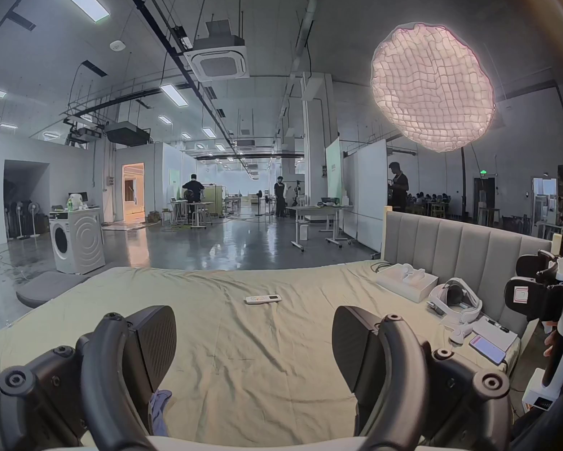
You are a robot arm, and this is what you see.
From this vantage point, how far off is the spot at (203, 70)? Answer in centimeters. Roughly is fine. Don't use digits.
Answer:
Two hundred eighty centimetres.
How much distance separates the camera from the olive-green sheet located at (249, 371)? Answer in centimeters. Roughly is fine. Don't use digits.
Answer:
Forty-seven centimetres.
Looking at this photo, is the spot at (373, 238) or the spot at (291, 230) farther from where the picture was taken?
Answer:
The spot at (291, 230).
